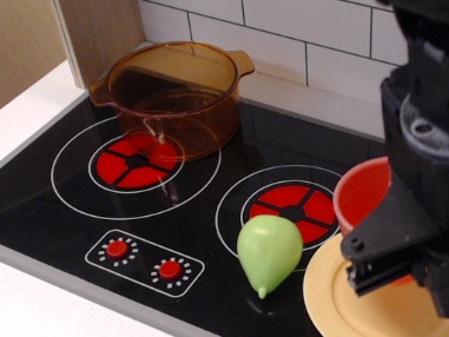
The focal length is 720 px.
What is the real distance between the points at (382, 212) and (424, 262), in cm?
2.6
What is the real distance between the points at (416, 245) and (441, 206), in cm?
2.7
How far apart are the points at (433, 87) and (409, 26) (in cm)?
2.1
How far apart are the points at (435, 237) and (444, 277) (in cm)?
1.9
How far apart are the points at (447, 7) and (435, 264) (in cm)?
12.4
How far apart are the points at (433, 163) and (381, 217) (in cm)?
4.0
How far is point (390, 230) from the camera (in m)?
0.280
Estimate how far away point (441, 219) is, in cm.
27.3
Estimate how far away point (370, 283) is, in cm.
29.3
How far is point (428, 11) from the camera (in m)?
0.180
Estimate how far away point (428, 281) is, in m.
0.295
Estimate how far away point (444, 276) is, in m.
0.295
